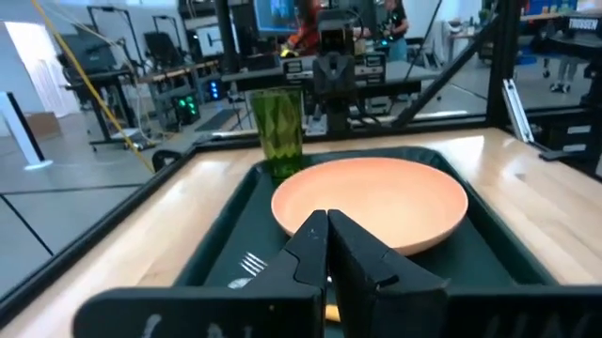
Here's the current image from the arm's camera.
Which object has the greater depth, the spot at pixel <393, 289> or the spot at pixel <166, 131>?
spot at pixel <166, 131>

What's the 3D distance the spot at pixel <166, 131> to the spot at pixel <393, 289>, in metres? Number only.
4.87

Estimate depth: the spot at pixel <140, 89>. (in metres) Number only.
4.47

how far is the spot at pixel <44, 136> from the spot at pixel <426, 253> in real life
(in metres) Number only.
6.14

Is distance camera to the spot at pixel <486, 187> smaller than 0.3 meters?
No.

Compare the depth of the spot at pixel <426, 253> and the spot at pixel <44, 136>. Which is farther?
spot at pixel <44, 136>

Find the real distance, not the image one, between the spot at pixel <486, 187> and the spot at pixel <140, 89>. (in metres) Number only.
4.98

